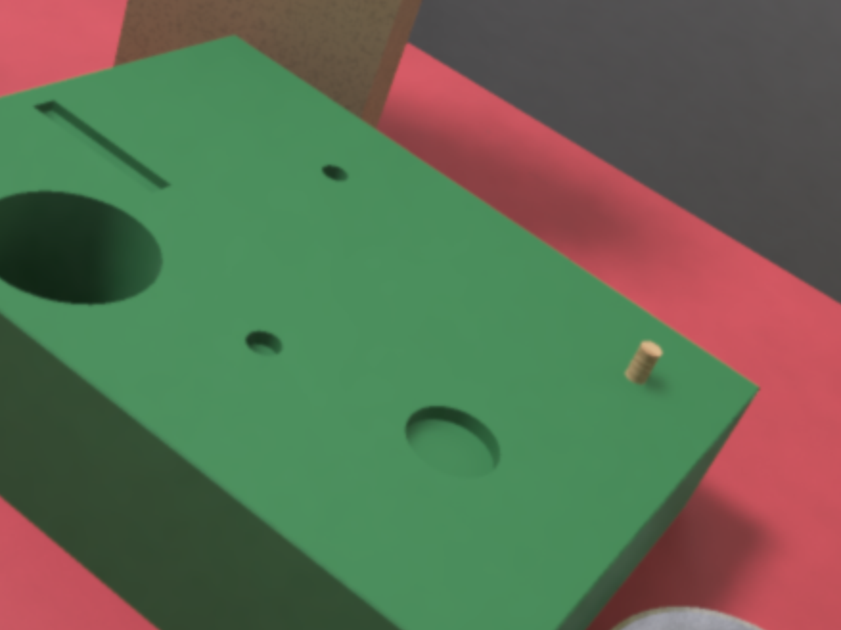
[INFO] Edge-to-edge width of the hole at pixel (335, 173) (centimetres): 0.8 cm
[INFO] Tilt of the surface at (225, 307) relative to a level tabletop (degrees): 0 deg
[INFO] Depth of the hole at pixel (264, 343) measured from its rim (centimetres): 0.4 cm
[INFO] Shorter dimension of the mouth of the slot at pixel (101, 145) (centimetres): 0.7 cm
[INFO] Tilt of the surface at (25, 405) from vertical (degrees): 0 deg
